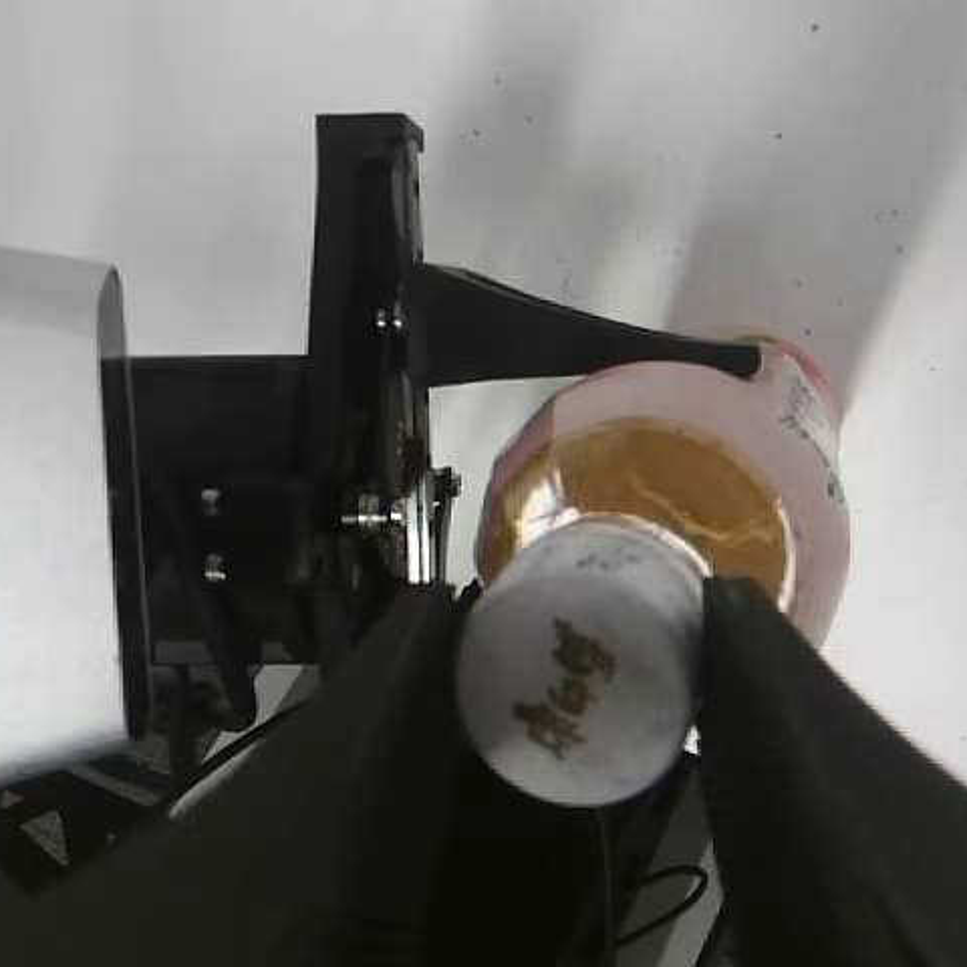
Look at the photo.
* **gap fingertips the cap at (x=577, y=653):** 0.012 meters
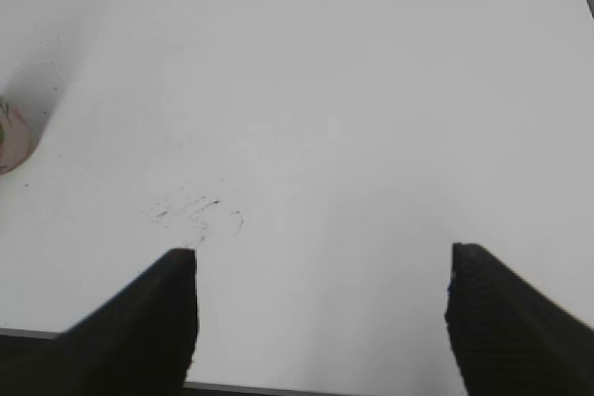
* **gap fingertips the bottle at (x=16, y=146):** 0.402 meters
